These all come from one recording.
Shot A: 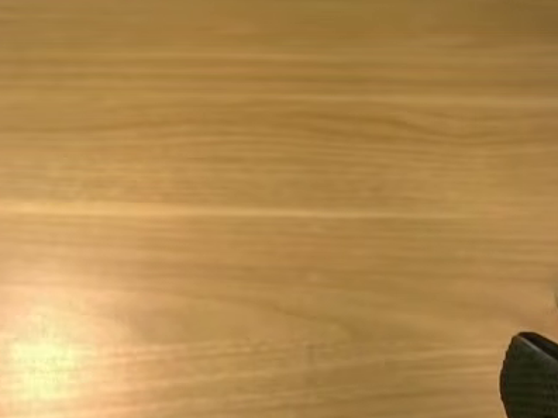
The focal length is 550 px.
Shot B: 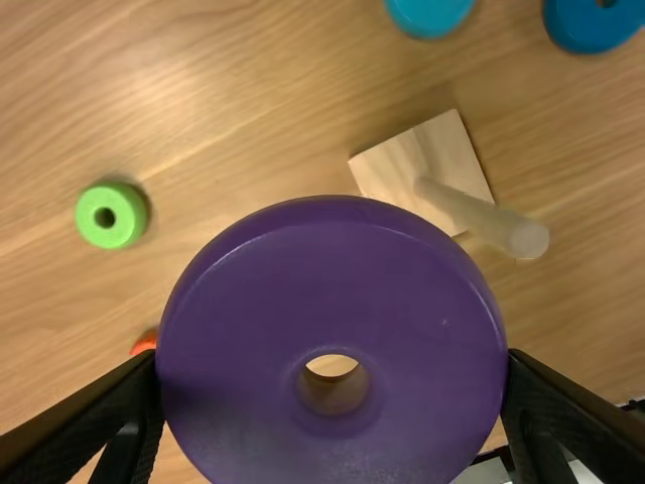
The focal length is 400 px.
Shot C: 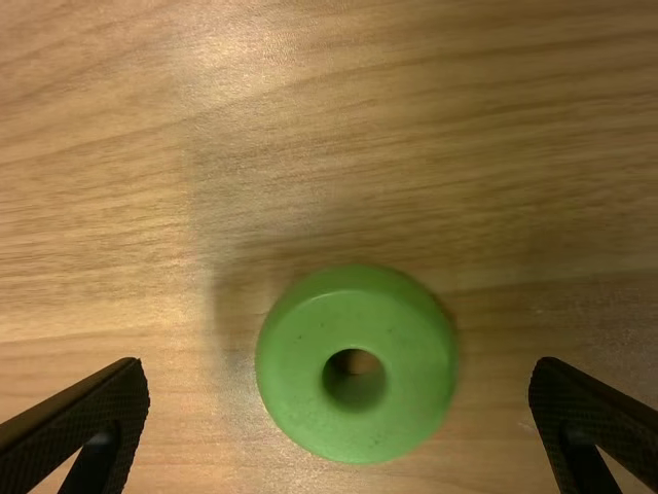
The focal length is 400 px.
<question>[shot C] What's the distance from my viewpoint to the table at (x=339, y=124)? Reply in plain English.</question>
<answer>About 105 millimeters.</answer>
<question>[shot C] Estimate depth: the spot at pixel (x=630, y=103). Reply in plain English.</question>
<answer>It's roughly 97 millimeters from the lens.</answer>
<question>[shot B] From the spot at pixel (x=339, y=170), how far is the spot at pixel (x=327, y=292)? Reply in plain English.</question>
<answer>Around 236 millimeters, point to point.</answer>
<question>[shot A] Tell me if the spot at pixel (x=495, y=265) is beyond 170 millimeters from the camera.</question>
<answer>yes</answer>
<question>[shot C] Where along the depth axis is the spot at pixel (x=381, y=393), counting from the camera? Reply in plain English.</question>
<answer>It's roughly 100 millimeters from the lens.</answer>
